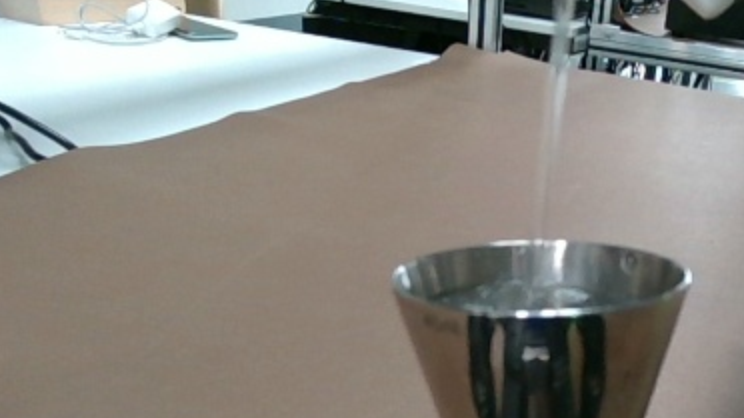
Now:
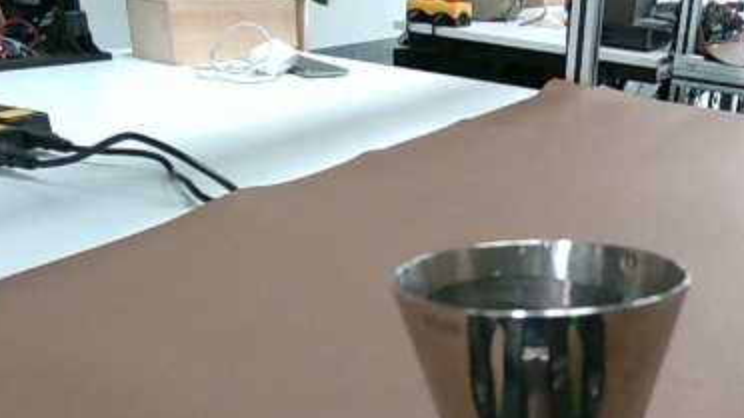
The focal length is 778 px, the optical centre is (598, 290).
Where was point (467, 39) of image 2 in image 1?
[378, 6]
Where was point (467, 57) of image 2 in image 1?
[380, 26]
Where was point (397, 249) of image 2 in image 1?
[246, 209]
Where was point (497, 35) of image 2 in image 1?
[410, 3]
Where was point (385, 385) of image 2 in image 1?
[197, 347]
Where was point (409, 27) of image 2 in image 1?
out of view
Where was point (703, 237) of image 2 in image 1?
[583, 197]
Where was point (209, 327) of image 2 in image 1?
[6, 290]
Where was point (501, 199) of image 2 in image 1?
[374, 160]
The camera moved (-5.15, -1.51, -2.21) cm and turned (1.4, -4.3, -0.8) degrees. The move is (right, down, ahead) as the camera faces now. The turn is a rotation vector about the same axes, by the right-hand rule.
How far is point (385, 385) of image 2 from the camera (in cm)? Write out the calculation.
Same point in image 1: (197, 347)
Lens distortion: small
Without the rotation = (197, 347) rotated by (-1.4, 4.3, 0.8) degrees = (267, 359)
Shift in x = 267 - 385 = -118 px
Pixels from centre = 267 - 598 = -331 px
Depth = (focal length * move right - pixels from centre * move ahead) / shift = (778 * (-5.15) - (-331) * (-2.21)) / (-118) = (-4006.7 - 731.51) / (-118) = -4738.21 / (-118) = 40.2 cm
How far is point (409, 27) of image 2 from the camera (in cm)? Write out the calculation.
Same point in image 1: out of view, so can't triangulate
Estimated depth: about 192.8 cm
